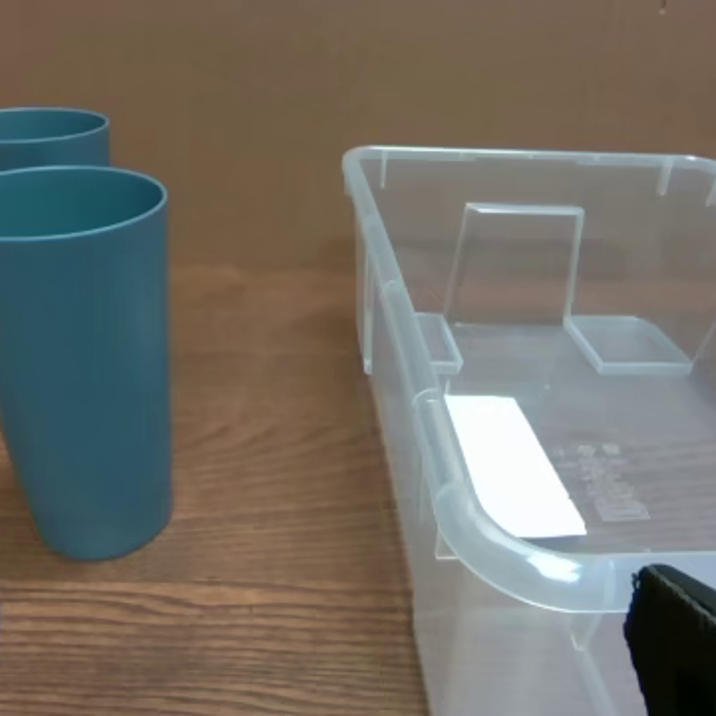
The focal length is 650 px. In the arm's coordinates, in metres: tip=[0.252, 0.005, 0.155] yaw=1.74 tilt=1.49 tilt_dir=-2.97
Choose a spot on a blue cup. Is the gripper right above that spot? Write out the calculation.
Blue cup: at (70, 390)
Going straight down, the gripper lands: below the picture
Offset right in the picture ≈ -0.093 m
Offset up in the picture ≈ 0.141 m
Picture right, in the arm's axes = (cos(yaw), sin(yaw)) = (cos(1.74), sin(1.74)) = (-0.168, 0.986)
Picture up, in the arm's axes = (-sin(yaw), cos(yaw)) = (-0.986, -0.168)
Move = offset right * picture right + offset up * picture up = -0.093 * (-0.168, 0.986) + 0.141 * (-0.986, -0.168) = (-0.123, -0.115) m
Goal = tip + move = (0.252, 0.005) + (-0.123, -0.115) = (0.129, -0.110) m
Length of the move = sqrt((-0.123)^2 + (-0.115)^2) = 0.168 m
Lined up (within 0.02 m)? 0.168 >= 0.02, so no
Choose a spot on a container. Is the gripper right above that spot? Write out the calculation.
Container: at (579, 277)
Going straight down, the gripper lands: below the picture
Offset right in the picture ≈ 0.199 m
Offset up in the picture ≈ 0.384 m
Picture right, in the arm's axes = (cos(yaw), sin(yaw)) = (cos(1.74), sin(1.74)) = (-0.168, 0.986)
Picture up, in the arm's axes = (-sin(yaw), cos(yaw)) = (-0.986, -0.168)
Move = offset right * picture right + offset up * picture up = 0.199 * (-0.168, 0.986) + 0.384 * (-0.986, -0.168) = (-0.412, 0.132) m
Goal = tip + move = (0.252, 0.005) + (-0.412, 0.132) = (-0.160, 0.137) m
Length of the move = sqrt((-0.412)^2 + 0.132^2) = 0.433 m
Lined up (within 0.02 m)? 0.433 >= 0.02, so no
